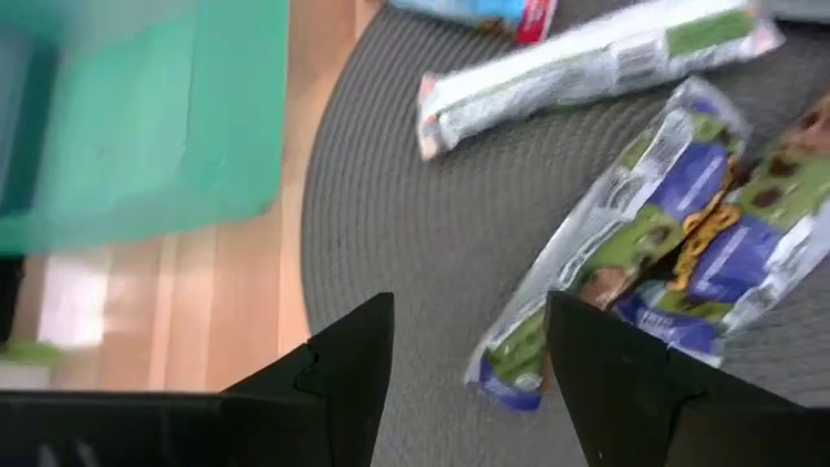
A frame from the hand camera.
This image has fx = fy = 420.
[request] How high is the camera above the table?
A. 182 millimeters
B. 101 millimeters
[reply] A
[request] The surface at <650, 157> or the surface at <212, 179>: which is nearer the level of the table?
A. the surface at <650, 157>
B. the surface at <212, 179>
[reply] A
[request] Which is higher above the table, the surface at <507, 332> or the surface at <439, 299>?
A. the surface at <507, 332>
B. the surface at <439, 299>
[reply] A
